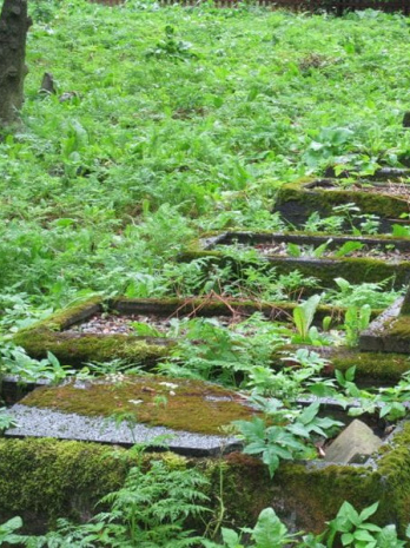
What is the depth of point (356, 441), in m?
4.215
